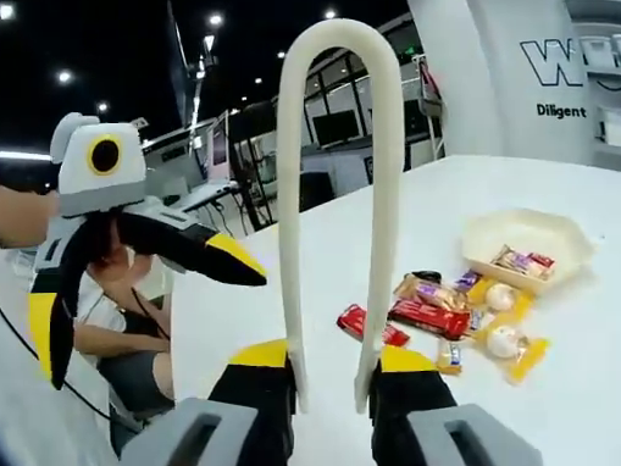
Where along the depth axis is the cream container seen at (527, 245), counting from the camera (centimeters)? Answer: 28.3 cm
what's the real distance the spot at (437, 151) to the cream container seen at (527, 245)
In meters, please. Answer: 2.472 m
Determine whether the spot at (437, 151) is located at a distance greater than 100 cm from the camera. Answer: yes
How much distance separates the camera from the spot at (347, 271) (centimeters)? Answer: 39.2 cm
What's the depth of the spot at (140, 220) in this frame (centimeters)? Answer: 17.1 cm
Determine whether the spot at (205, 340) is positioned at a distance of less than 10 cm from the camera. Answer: no
